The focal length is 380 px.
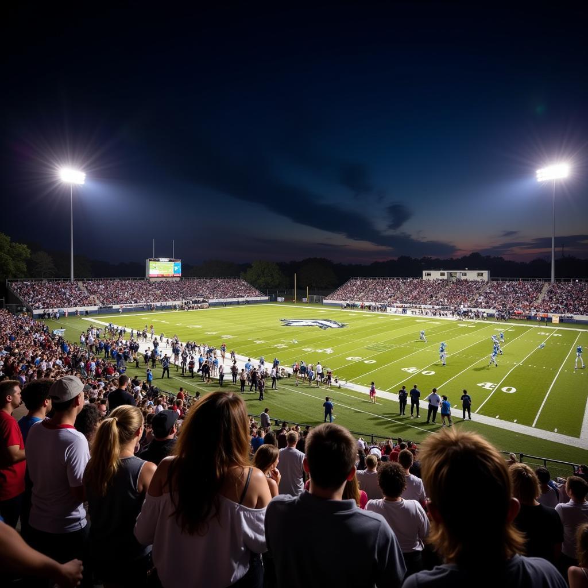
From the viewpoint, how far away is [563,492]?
5.96 m

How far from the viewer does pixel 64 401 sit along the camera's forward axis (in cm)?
350

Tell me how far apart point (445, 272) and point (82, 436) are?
79.6 meters

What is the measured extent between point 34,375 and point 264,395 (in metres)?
11.0

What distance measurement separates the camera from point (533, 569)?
5.04ft

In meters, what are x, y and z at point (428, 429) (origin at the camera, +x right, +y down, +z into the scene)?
(5.70, 5.75, 16.14)

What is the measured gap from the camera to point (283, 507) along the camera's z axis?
216 cm

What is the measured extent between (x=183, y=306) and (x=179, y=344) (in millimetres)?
35117

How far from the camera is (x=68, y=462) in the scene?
130 inches

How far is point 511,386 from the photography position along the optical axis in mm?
21734

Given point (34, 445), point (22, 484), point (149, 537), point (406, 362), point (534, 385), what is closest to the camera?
point (149, 537)

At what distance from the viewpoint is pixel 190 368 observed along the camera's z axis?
80.2 feet

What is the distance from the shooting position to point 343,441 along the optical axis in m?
2.18

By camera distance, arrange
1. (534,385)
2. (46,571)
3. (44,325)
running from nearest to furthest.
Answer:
1. (46,571)
2. (534,385)
3. (44,325)

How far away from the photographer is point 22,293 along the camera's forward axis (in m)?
52.6

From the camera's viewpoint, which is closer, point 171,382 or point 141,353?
point 171,382

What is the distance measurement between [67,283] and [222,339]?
120ft

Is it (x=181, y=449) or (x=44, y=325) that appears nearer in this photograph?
(x=181, y=449)

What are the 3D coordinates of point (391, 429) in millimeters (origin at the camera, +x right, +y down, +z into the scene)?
(4181, 5776, 16281)

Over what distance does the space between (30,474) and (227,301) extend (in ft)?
239

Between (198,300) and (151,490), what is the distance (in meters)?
68.6

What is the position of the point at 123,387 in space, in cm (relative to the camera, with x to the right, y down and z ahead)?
(-406, 223, 910)

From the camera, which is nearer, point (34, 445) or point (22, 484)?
point (34, 445)
